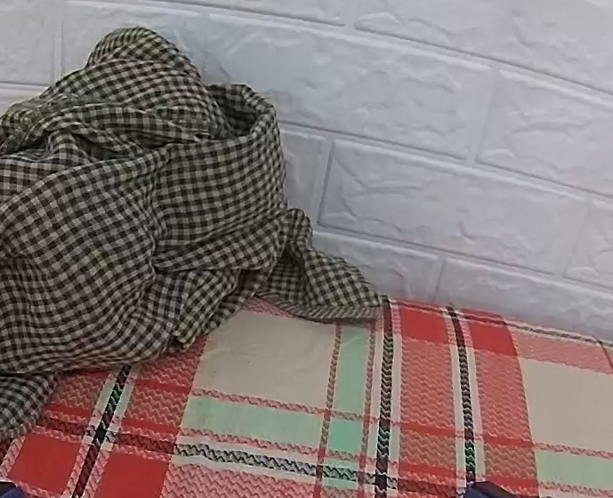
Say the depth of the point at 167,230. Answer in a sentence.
The point at 167,230 lies at roughly 14.0 inches from the camera.
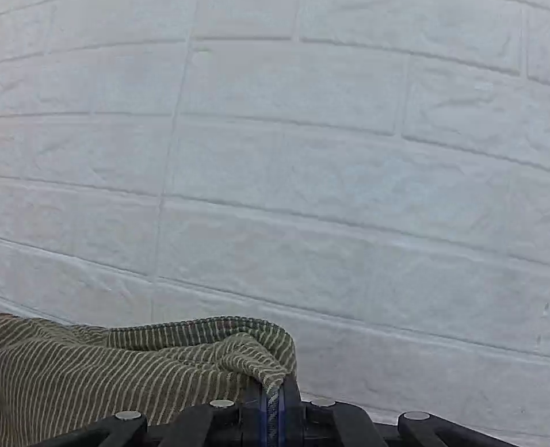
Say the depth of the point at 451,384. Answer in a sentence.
The point at 451,384 lies at roughly 12.0 inches from the camera.
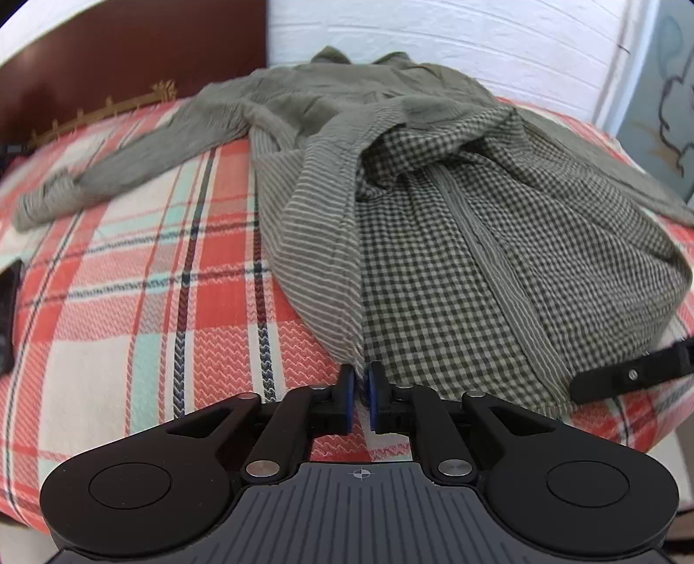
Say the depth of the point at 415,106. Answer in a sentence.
The point at 415,106 lies at roughly 10.7 inches from the camera.
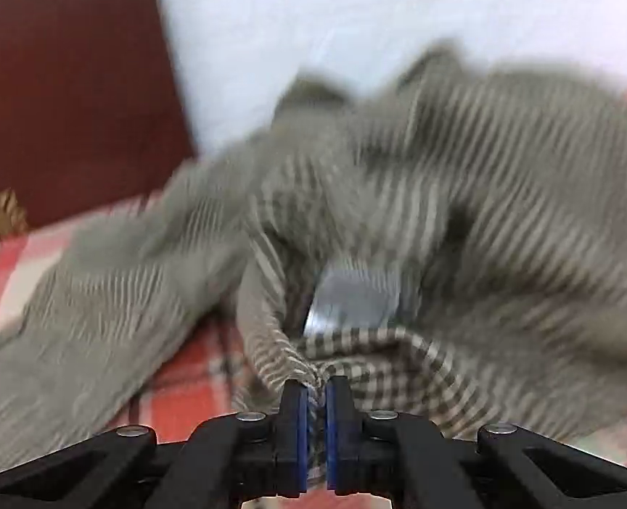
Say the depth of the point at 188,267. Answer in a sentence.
The point at 188,267 lies at roughly 10.5 inches from the camera.
